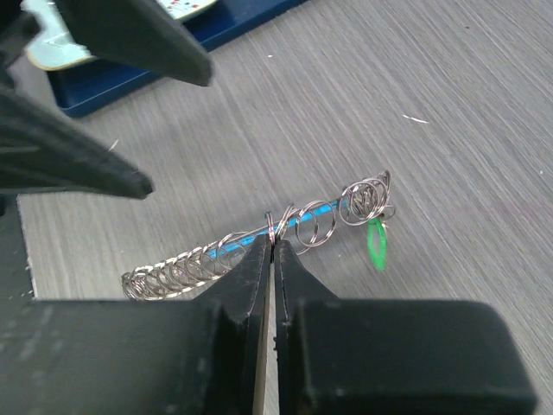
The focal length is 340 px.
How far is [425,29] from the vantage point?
0.340 meters

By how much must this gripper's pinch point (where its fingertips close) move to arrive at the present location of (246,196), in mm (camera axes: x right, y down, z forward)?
(-25, -27, 150)

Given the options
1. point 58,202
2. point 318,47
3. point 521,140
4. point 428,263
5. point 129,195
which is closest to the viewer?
point 129,195

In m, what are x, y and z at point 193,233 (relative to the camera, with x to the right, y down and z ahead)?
(-0.072, 0.022, 0.293)

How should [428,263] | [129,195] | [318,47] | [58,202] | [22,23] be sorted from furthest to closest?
[318,47], [58,202], [428,263], [22,23], [129,195]

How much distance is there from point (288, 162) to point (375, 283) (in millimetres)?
127

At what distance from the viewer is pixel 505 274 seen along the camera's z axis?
0.256 metres

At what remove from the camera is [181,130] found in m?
0.329

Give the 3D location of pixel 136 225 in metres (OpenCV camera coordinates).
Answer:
(-0.126, 0.016, 0.301)

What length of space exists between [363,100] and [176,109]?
183 mm

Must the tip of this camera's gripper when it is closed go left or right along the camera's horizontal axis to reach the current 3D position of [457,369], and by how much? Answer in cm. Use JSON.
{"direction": "right", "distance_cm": 1.9}

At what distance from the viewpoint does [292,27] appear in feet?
1.176

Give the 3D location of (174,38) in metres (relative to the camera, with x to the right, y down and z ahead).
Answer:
(-0.045, -0.074, 0.147)

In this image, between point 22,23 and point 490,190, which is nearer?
point 22,23

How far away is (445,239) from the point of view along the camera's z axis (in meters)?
0.270

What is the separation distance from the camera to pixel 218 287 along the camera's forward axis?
90 mm

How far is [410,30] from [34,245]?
418mm

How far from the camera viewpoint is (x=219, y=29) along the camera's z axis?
1.188 ft

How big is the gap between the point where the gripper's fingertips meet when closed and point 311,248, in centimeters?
13.3

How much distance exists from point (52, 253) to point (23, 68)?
0.229 m

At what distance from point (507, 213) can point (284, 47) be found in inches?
10.22

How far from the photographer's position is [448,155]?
0.293 metres

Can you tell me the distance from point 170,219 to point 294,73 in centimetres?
18.6

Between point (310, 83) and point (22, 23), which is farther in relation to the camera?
point (310, 83)

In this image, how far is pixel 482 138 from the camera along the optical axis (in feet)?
0.967

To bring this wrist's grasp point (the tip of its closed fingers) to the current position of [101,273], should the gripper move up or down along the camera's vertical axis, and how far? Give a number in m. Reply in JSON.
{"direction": "down", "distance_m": 0.039}
